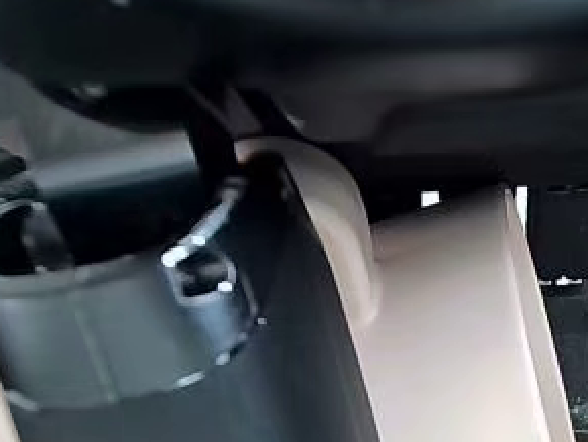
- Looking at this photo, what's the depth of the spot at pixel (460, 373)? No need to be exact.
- About 8 centimetres
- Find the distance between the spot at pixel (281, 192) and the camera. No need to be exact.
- About 7 centimetres
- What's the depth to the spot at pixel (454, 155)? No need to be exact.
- About 8 centimetres
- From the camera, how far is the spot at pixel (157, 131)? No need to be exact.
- About 7 centimetres
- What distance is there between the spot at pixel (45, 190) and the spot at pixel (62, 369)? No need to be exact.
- About 2 centimetres
